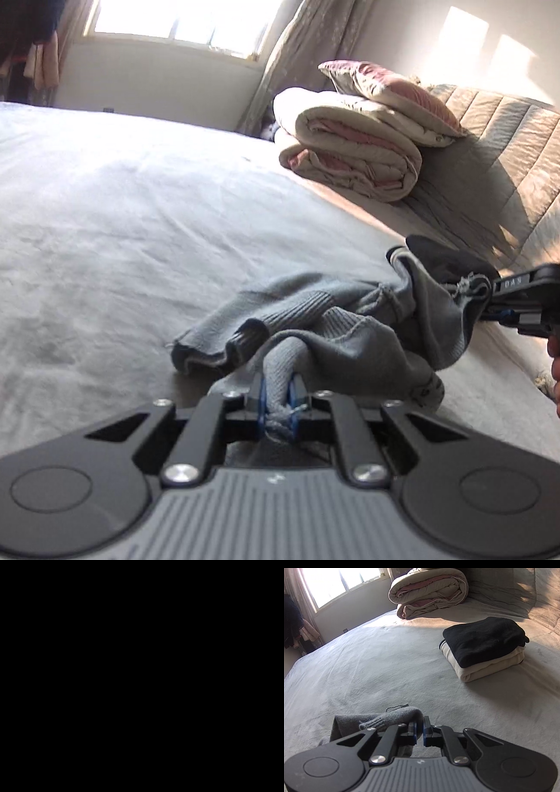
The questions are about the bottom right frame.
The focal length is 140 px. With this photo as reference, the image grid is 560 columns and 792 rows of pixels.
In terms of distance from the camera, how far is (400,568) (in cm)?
164.0

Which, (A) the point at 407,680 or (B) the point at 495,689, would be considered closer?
(B) the point at 495,689

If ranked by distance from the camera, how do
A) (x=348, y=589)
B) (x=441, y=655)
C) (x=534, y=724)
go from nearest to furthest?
(x=534, y=724)
(x=441, y=655)
(x=348, y=589)

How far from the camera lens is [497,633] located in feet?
0.879

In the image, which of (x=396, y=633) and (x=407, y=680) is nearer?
(x=407, y=680)

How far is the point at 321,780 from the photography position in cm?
3.4

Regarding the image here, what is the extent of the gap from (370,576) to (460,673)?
8.306 feet

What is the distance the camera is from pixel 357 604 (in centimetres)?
193.0

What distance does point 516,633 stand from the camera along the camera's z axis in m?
0.242

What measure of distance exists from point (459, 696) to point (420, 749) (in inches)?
5.22

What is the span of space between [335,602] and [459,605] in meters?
2.160

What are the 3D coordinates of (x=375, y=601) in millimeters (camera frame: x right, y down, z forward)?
(-758, -1305, 1986)

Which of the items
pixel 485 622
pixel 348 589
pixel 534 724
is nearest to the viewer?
pixel 534 724

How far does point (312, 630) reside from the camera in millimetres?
1780

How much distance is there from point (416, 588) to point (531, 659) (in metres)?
0.738

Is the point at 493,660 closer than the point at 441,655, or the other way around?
the point at 493,660

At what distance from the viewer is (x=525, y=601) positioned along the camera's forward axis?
427mm

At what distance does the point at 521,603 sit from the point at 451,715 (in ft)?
1.971

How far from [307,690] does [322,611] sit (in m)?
2.091

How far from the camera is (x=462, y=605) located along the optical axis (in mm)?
730

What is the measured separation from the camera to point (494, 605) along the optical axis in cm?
59.3

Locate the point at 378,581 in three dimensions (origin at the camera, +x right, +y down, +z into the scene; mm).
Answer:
(-691, -1610, 1798)

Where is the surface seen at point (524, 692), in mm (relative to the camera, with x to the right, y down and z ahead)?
(210, 23, 233)
